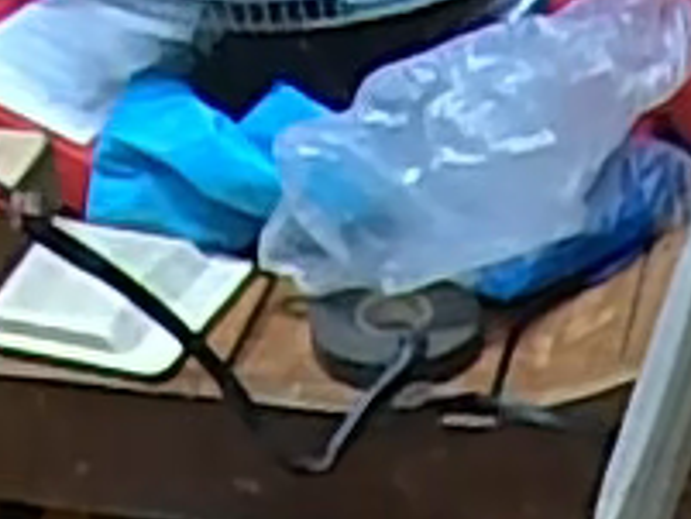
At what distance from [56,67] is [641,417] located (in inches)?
27.95

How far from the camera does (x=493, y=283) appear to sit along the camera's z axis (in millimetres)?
1080

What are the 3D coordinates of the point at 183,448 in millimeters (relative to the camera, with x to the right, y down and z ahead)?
(-93, 108, 1112)

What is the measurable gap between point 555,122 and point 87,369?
0.966 feet

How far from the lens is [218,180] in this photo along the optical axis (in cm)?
113.6

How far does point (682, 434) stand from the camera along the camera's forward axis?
63.6 cm

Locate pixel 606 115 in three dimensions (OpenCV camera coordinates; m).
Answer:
(0.142, -0.079, 1.046)

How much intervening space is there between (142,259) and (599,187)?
274mm

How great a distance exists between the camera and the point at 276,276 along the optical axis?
1126 mm

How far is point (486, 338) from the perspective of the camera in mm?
1065

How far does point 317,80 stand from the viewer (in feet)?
3.968

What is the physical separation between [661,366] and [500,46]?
1.447 feet

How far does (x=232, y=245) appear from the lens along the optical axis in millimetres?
1151

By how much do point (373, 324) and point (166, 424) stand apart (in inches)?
5.26

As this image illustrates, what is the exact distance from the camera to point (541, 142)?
1031 millimetres

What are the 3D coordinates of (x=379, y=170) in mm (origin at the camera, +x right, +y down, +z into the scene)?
(18, -48, 1034)

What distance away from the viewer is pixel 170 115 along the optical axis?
114.6 centimetres

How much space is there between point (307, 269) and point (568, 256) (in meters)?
0.148
